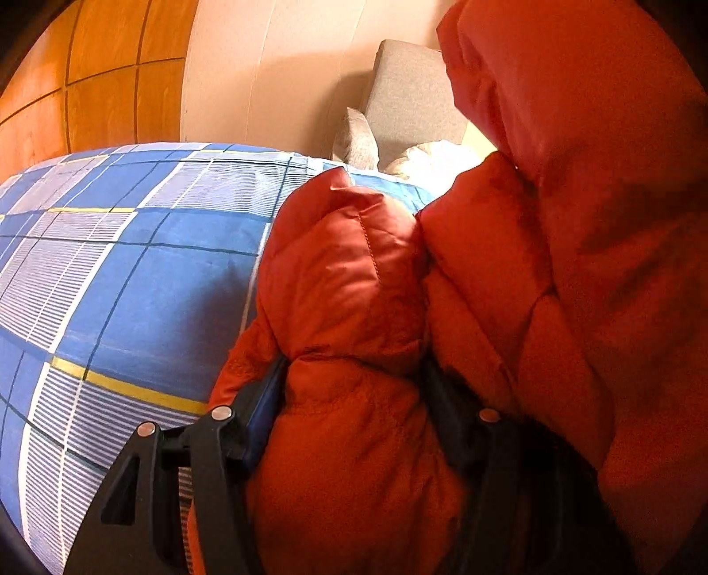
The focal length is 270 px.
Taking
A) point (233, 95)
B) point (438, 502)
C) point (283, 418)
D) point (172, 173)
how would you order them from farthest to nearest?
point (233, 95)
point (172, 173)
point (283, 418)
point (438, 502)

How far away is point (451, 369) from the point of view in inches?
3.58

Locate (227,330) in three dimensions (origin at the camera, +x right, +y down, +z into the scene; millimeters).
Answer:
(-68, 18, 135)

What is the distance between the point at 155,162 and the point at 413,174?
0.566 meters

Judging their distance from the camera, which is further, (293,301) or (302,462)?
(293,301)

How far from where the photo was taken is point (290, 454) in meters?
0.068

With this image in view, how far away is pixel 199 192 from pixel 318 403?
227 millimetres

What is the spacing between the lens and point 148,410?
0.093m

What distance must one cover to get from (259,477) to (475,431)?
0.210ft

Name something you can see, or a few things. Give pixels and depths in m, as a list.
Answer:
- bed [133, 283]: 0.133 m

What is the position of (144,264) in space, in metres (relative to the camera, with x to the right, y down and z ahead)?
(-0.142, -0.022, 0.145)

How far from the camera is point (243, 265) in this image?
0.556 ft

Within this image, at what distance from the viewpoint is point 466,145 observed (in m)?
0.869

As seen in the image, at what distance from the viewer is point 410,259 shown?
0.350 ft

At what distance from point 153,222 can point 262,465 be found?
0.670ft

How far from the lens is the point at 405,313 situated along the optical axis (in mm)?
99

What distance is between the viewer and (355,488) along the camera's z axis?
6.0 centimetres

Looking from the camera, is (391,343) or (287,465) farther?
(391,343)
